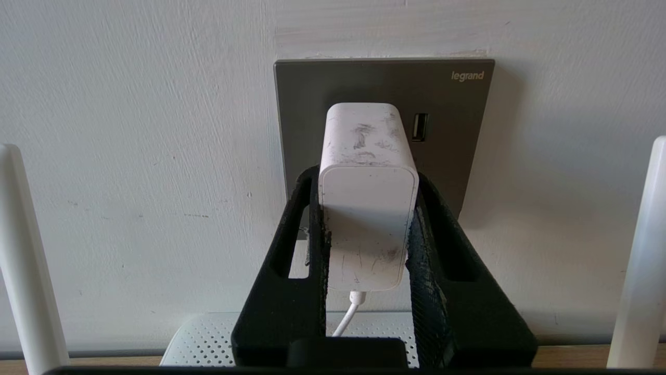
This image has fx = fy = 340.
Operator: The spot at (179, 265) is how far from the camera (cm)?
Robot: 20.0cm.
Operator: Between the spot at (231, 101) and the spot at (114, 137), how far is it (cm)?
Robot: 6.1cm.
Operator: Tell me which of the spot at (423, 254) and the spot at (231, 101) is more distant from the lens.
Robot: The spot at (231, 101).
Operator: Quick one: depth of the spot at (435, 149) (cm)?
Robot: 15.6cm.
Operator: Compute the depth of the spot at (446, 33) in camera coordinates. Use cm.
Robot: 14.2cm.
